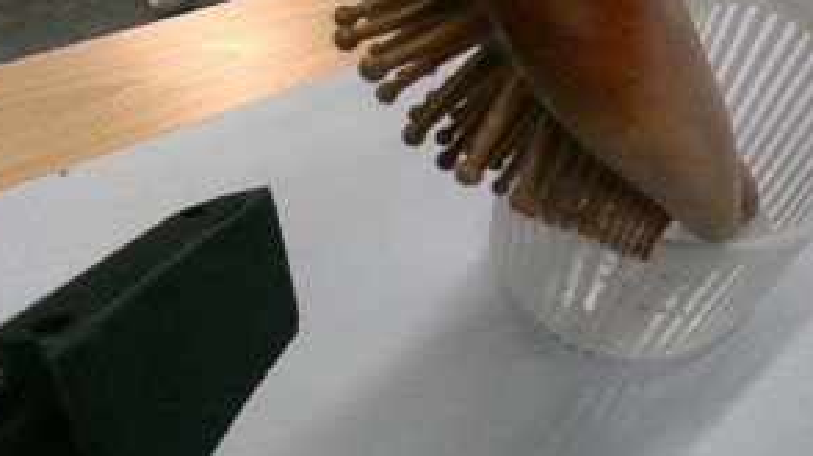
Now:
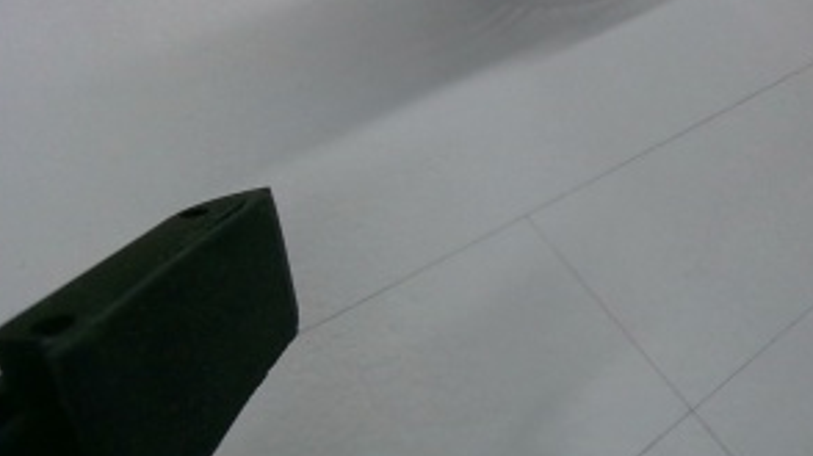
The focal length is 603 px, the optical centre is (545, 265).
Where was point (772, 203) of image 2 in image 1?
out of view
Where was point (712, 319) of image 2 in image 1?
out of view
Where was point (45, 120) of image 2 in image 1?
out of view
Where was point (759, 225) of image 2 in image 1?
out of view
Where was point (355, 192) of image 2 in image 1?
out of view
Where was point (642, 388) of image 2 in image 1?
out of view
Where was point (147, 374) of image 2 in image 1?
on the gripper
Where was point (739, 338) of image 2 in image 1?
out of view
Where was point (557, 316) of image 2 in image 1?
out of view
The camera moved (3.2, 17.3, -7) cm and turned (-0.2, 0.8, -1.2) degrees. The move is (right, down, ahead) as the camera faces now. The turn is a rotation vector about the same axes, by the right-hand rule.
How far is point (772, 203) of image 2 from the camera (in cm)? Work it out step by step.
Same point in image 1: out of view, so can't triangulate
Estimated depth ≈ 25.8 cm
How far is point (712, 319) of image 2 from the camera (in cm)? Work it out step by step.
Same point in image 1: out of view, so can't triangulate
Estimated depth ≈ 22.2 cm
